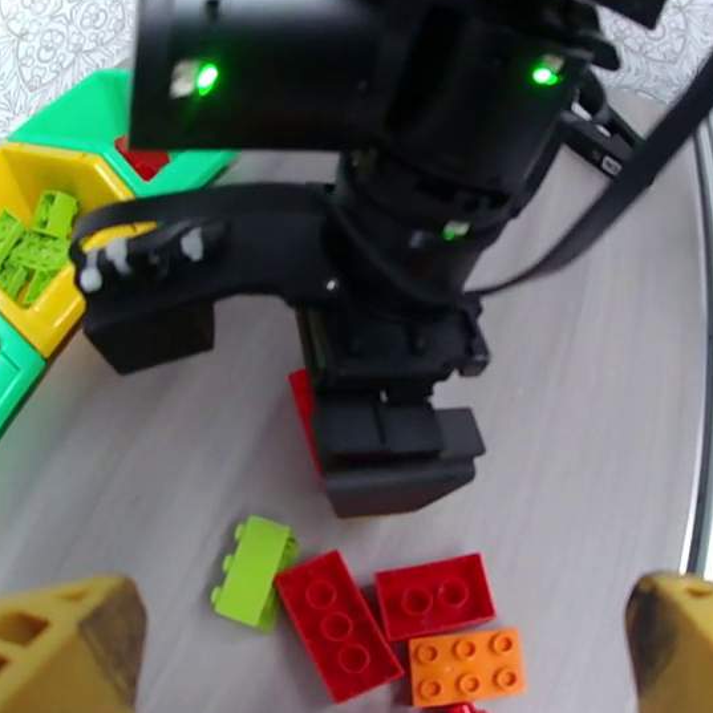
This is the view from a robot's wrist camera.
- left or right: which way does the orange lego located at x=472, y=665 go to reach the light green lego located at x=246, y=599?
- left
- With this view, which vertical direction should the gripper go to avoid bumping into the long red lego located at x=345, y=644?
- up
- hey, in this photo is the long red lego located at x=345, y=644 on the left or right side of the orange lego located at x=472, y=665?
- left
